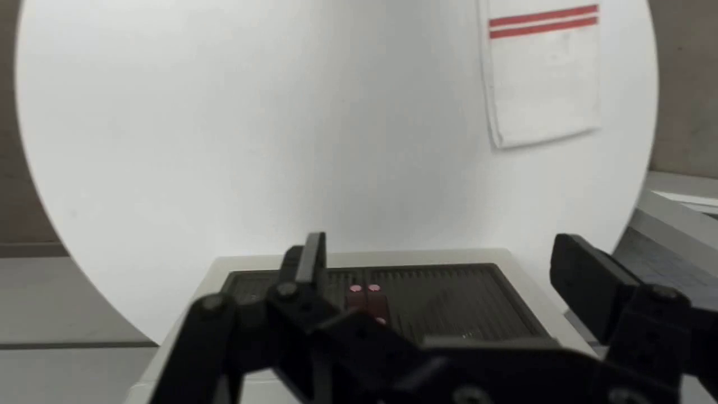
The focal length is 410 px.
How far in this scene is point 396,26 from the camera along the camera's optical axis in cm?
55.2

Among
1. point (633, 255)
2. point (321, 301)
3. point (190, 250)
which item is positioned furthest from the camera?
point (633, 255)

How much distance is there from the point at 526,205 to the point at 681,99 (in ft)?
3.608

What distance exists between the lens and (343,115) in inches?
23.25

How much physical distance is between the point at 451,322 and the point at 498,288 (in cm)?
10.4

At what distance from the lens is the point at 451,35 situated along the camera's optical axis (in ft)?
1.822

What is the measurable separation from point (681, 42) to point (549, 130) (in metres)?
1.063

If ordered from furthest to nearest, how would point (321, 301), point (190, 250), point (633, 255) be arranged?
point (633, 255), point (190, 250), point (321, 301)

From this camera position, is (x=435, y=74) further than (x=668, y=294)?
Yes

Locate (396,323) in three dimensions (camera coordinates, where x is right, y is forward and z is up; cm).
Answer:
(4.6, 49.6, -14.6)

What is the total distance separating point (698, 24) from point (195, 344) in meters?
1.681

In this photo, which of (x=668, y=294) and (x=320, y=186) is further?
(x=320, y=186)

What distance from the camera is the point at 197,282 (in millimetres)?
680

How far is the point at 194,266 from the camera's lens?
26.40 inches

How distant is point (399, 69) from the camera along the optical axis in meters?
0.570

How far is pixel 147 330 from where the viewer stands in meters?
0.709

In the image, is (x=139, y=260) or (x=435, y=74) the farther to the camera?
(x=139, y=260)

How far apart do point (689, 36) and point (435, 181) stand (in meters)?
1.206

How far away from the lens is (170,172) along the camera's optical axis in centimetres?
62.1

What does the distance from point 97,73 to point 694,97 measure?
1641mm

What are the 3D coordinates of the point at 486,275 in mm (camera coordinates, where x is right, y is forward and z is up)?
(183, 585, -104)

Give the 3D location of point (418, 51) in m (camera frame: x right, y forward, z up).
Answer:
(0.082, 0.563, 0.207)

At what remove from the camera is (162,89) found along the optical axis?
0.582 m
